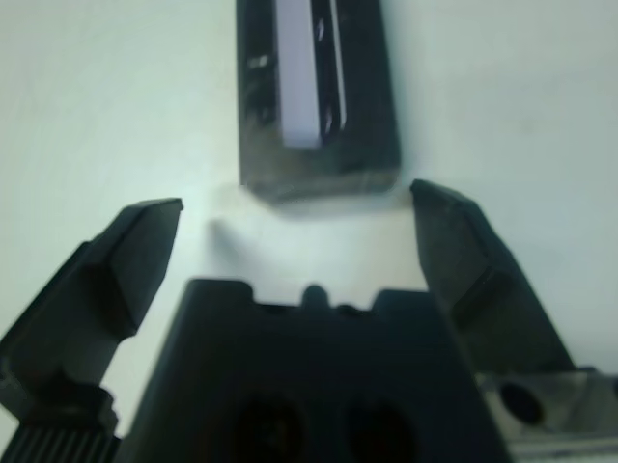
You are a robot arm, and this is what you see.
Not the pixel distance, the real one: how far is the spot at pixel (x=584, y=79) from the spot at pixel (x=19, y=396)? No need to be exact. 176 mm
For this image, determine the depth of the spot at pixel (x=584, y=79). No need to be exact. 94 mm
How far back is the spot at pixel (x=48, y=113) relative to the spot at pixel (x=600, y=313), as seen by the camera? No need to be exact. 48 mm
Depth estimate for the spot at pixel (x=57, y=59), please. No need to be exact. 136 mm
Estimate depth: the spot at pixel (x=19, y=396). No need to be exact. 48 mm
